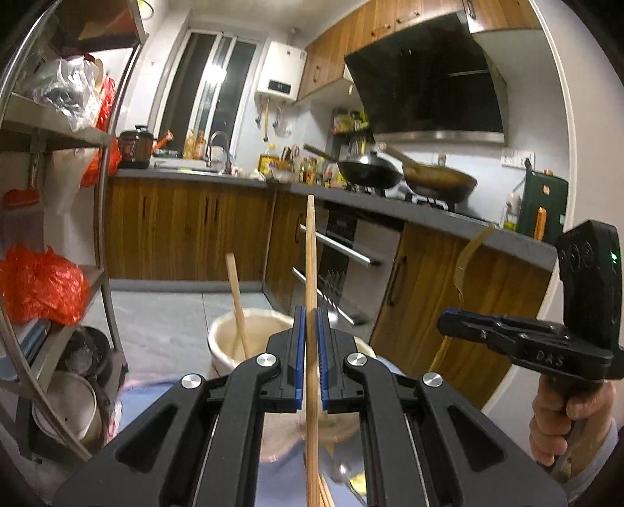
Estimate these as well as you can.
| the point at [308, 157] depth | 178.2 cm. |
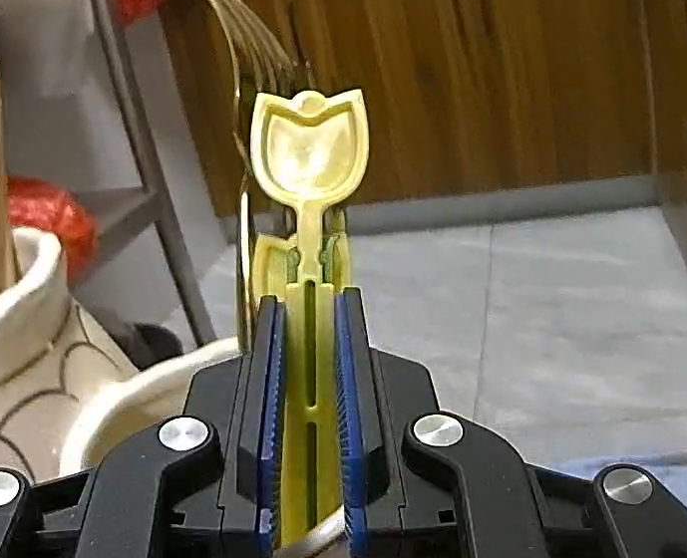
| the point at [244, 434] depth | 8.7 cm. |
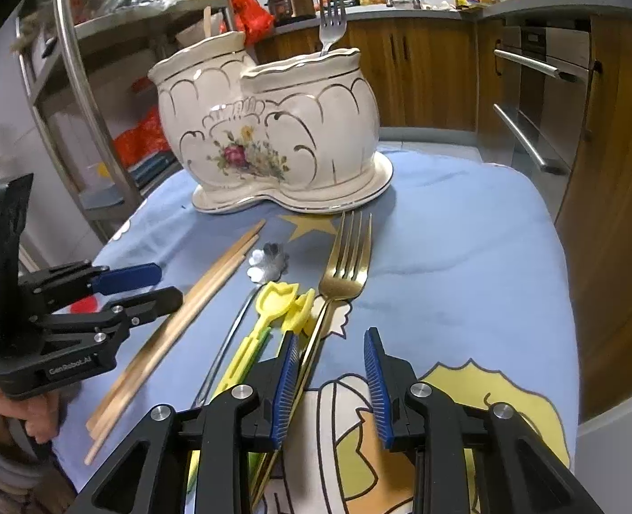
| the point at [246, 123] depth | 16.4 cm. |
